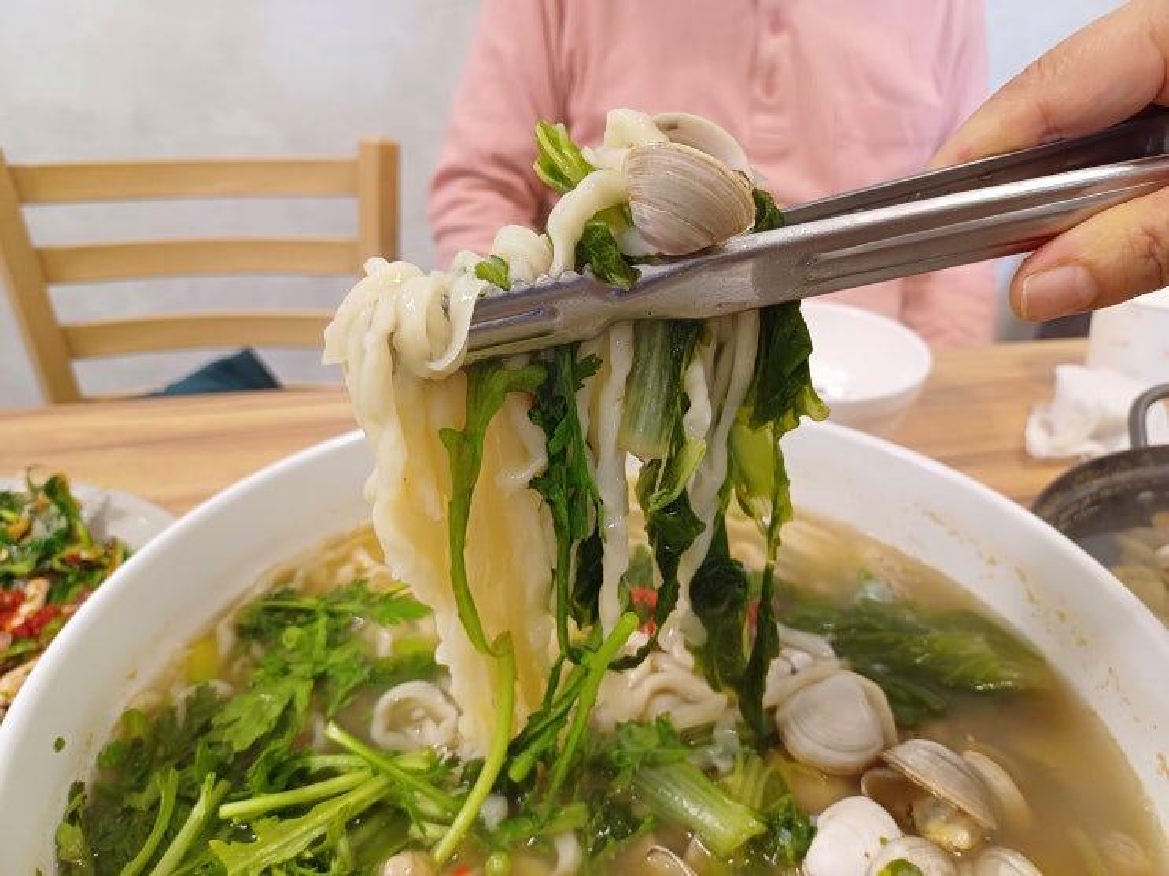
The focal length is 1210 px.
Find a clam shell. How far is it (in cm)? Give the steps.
Pixel: (685, 197)
Edges: (623, 172), (751, 225)
Size in pixels = √((751 − 623)² + (225 − 172)²) = 139 px
Actual size ≈ 3.4 cm
Depth = focal length × actual size ÷ size in pixels = 1210 × 3.4 ÷ 139 = 29.6 cm
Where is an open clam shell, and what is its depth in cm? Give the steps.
Pixel: (944, 777)
Edges: (899, 744), (998, 823)
Size in pixels = √((998 − 899)² + (823 − 744)²) = 127 px
Actual size ≈ 3.8 cm
Depth = focal length × actual size ÷ size in pixels = 1210 × 3.8 ÷ 127 = 36.2 cm
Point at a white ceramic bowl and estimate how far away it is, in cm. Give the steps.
Pixel: (864, 365)
Edges: (815, 301), (903, 415)
Size in pixels = √((903 − 815)² + (415 − 301)²) = 144 px
Actual size ≈ 6.8 cm
Depth = focal length × actual size ÷ size in pixels = 1210 × 6.8 ÷ 144 = 57.1 cm
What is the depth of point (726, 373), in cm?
34.0
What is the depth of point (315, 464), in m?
0.446
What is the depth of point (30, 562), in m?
0.457
